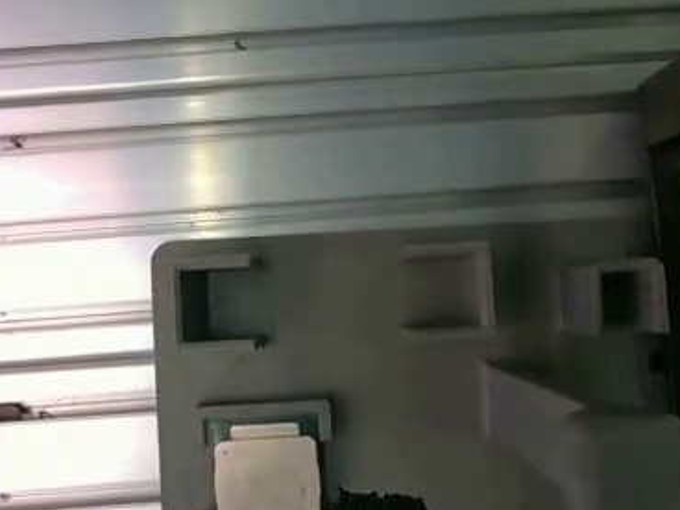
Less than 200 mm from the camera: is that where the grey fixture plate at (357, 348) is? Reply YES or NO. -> NO
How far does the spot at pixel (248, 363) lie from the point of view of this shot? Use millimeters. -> 318 mm, roughly.
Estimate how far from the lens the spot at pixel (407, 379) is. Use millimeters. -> Looks like 320 mm.
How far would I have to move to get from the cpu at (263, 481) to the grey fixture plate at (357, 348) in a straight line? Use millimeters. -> That's roughly 68 mm.
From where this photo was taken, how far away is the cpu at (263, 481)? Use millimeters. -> Close to 302 mm.
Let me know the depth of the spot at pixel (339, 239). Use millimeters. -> It's roughly 322 mm from the lens.
